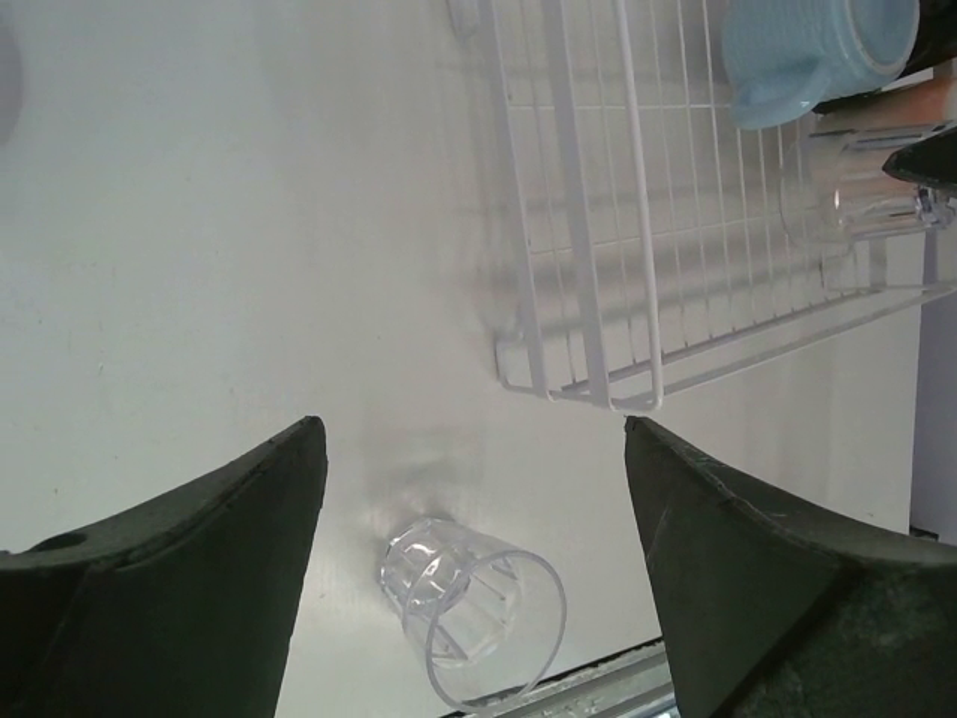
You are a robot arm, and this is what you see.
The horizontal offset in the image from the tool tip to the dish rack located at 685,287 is 168 mm right.
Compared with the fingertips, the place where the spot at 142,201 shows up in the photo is higher.
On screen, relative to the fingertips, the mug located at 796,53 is higher.
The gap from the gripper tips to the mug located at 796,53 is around 369 mm.
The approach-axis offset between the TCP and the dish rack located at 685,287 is 264 mm.
